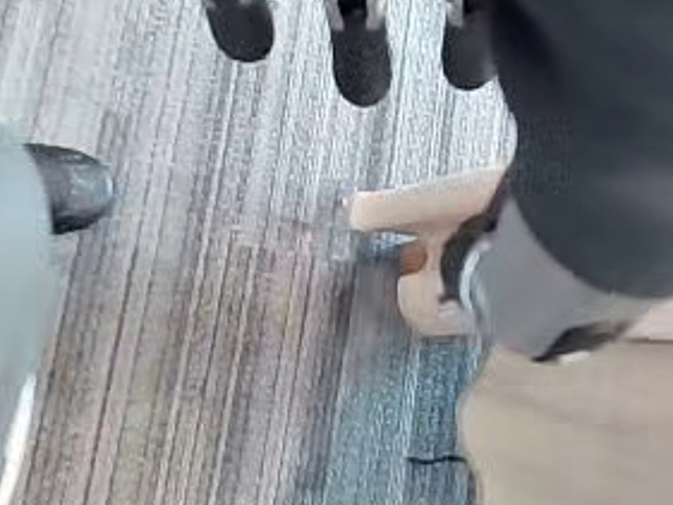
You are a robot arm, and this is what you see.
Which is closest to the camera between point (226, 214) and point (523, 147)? point (523, 147)
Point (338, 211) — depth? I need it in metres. 0.632 metres
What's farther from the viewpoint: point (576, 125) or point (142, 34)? point (142, 34)
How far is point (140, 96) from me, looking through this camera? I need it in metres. 0.582 metres
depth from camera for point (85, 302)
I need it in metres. 0.568 metres
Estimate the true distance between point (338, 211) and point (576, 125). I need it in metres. 0.567 metres
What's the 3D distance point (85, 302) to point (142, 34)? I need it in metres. 0.210 metres
